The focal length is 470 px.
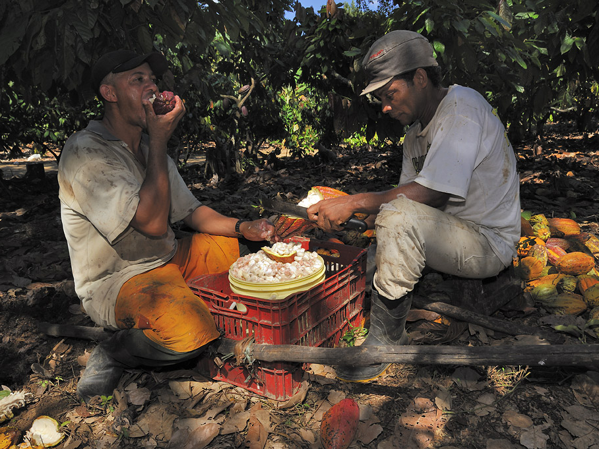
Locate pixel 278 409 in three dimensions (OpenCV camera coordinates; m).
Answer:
(-0.10, 0.87, 2.20)

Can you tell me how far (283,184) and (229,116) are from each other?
6.86ft

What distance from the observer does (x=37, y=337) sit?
117 inches

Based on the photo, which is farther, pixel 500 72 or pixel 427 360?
pixel 500 72

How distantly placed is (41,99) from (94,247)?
5729 millimetres

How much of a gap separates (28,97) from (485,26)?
4066 mm

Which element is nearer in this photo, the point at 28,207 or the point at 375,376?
the point at 375,376

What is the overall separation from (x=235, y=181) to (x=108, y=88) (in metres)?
5.05

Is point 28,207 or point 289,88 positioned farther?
point 289,88

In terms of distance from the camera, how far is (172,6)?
9.75 feet

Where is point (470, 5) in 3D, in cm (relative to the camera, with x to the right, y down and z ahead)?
(137, -175, 369)

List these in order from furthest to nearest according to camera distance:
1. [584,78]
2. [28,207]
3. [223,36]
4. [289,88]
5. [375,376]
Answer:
[289,88] → [28,207] → [584,78] → [223,36] → [375,376]

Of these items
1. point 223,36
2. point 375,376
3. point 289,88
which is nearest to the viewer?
point 375,376

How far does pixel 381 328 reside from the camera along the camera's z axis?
7.81 feet

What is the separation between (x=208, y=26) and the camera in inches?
122

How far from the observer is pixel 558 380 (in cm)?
222

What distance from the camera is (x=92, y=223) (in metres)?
2.33

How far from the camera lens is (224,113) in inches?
320

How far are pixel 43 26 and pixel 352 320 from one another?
2383 mm

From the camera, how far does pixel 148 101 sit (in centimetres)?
241

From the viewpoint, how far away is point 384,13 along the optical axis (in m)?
5.67

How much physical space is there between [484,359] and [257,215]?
126 inches

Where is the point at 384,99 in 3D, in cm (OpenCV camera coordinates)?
(47, -69, 257)
